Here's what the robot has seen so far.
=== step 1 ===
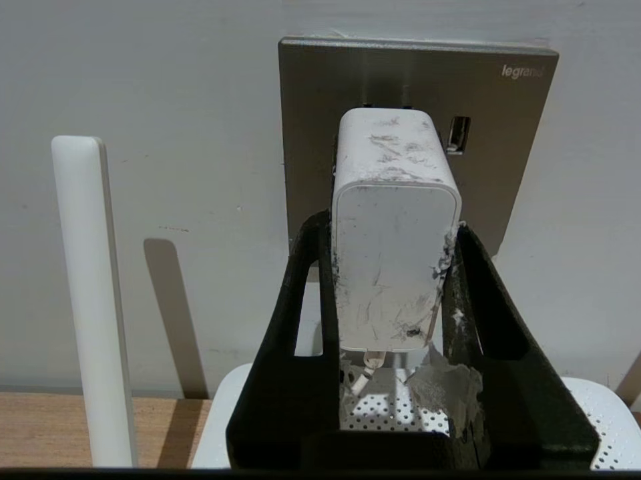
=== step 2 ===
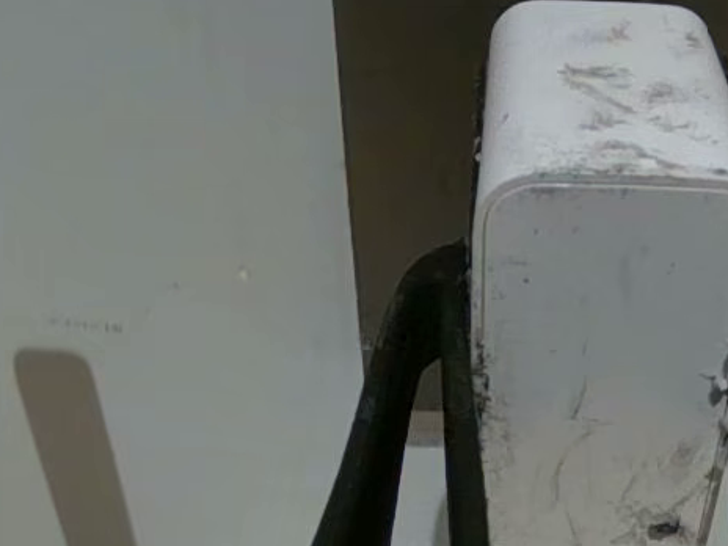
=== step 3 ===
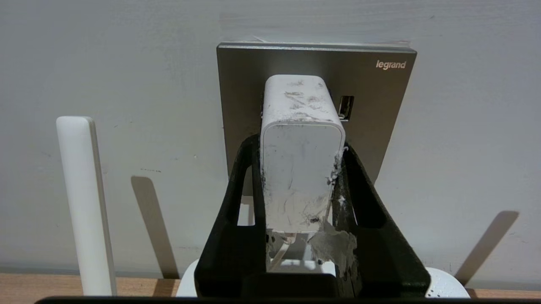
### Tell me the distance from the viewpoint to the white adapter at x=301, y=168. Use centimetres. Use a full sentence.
The white adapter at x=301, y=168 lies at roughly 10.3 cm from the camera.

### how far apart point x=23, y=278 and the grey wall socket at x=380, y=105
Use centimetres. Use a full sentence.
Going straight from point x=23, y=278 to the grey wall socket at x=380, y=105 covers 31.6 cm.

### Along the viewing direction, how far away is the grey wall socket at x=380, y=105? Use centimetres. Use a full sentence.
The grey wall socket at x=380, y=105 is at a depth of 13.4 cm.

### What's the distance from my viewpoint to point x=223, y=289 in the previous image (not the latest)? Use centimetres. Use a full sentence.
The distance from the camera to point x=223, y=289 in the previous image (not the latest) is 18.3 cm.

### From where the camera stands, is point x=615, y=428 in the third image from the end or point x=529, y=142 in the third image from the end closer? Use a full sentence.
In the comparison between point x=615, y=428 in the third image from the end and point x=529, y=142 in the third image from the end, the closer to the camera is point x=529, y=142 in the third image from the end.

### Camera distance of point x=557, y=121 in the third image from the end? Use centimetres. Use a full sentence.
The range from the camera to point x=557, y=121 in the third image from the end is 15.6 cm.

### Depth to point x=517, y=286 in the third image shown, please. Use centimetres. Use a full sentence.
The picture puts point x=517, y=286 in the third image shown at a depth of 23.6 cm.

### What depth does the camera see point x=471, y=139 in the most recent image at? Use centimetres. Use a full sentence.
The scene depth at point x=471, y=139 in the most recent image is 15.7 cm.

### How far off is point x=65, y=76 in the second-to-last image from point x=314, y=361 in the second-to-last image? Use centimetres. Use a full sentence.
As the crow flies, point x=314, y=361 in the second-to-last image to point x=65, y=76 in the second-to-last image is 6.3 cm.

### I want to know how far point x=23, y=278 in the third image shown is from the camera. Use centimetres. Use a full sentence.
Measured from the camera, point x=23, y=278 in the third image shown is 23.5 cm away.

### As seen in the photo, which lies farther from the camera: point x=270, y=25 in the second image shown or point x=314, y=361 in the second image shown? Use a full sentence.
Of point x=270, y=25 in the second image shown and point x=314, y=361 in the second image shown, the one with the larger depth is point x=314, y=361 in the second image shown.

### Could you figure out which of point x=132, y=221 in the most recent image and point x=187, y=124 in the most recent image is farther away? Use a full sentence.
Depth comparison of point x=132, y=221 in the most recent image and point x=187, y=124 in the most recent image: the farther is point x=132, y=221 in the most recent image.

